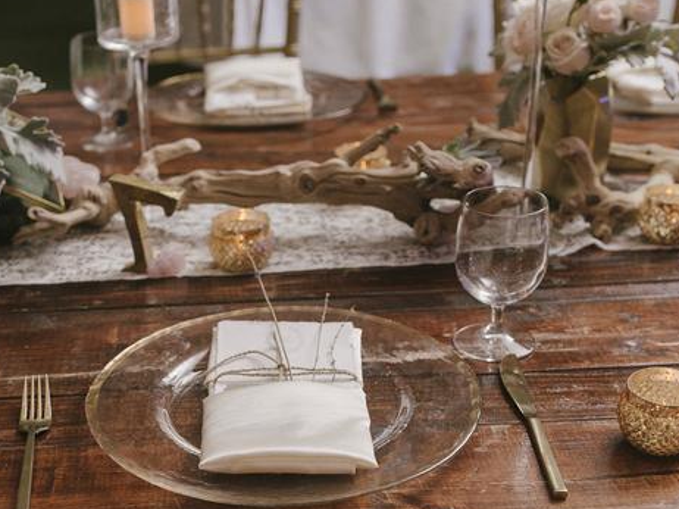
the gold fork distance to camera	1.55 m
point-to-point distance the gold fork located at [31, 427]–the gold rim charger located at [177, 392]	0.13 m
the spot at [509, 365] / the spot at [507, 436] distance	0.11 m
